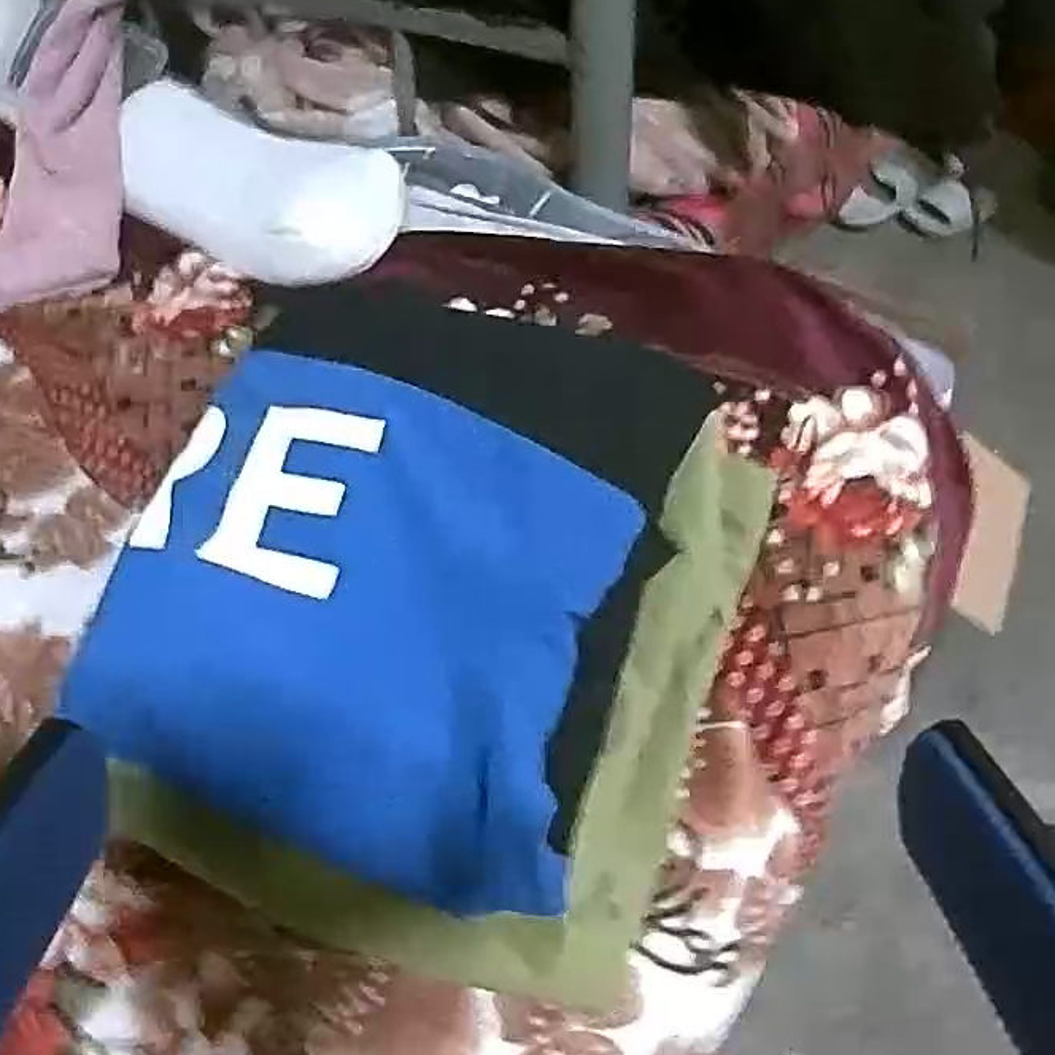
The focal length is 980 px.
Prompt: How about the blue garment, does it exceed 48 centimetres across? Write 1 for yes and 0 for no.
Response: 0

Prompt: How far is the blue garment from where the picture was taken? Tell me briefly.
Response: About 46.0 centimetres.

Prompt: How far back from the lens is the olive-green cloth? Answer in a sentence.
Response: I'd estimate 56.7 centimetres.

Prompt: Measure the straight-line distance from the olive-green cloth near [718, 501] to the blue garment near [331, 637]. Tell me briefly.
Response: Roughly 24.2 centimetres in a straight line.

